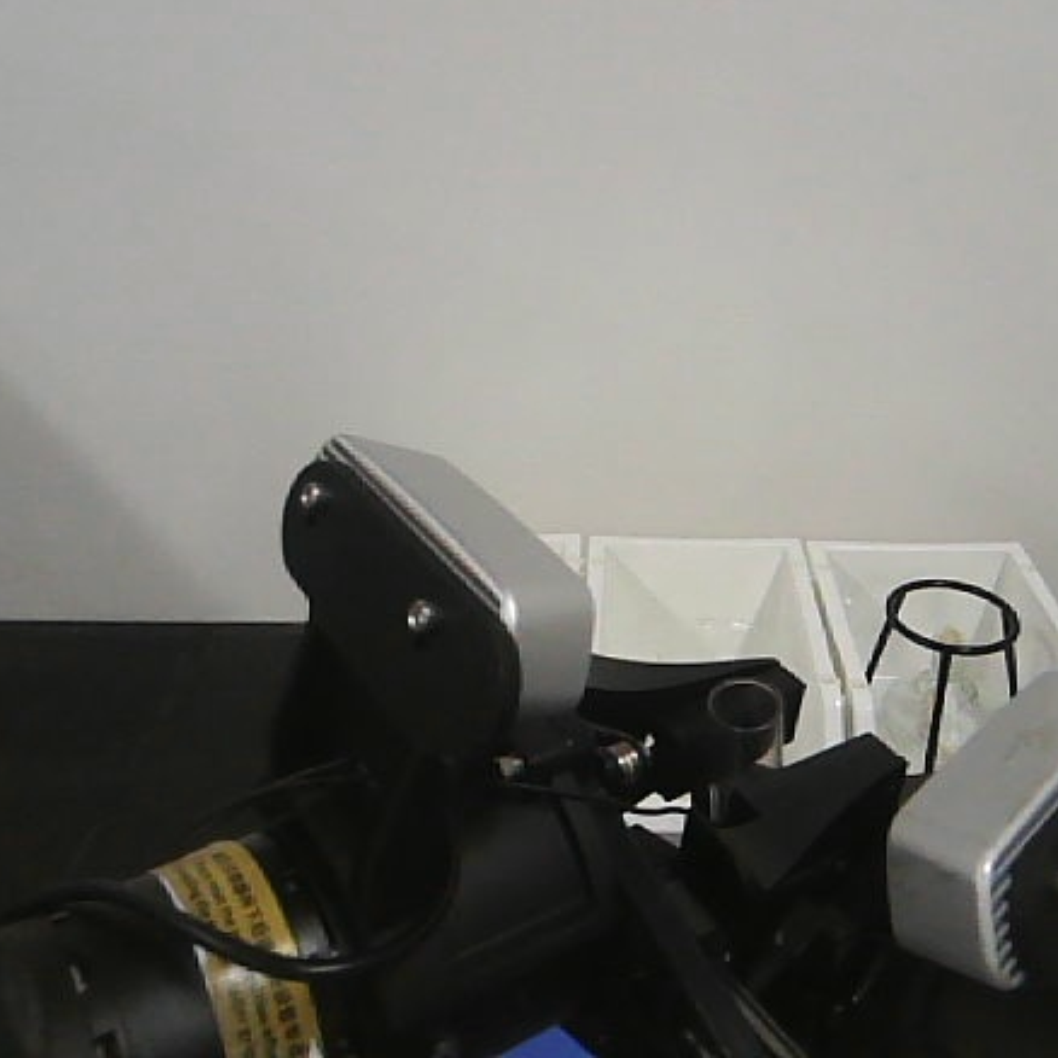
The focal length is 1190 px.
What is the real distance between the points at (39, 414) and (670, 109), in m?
0.524
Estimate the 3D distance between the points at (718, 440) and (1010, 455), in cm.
22.2
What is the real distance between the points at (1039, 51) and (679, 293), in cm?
28.5
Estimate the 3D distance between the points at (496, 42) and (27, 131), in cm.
32.8
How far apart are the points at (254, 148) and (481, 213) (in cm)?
16.0
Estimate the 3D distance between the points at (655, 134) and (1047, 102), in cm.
26.3
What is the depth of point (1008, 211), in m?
0.830
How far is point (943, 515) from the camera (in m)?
0.916
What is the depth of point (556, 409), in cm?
89.2
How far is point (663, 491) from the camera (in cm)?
91.2
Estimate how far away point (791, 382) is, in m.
0.872
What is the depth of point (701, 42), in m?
0.780
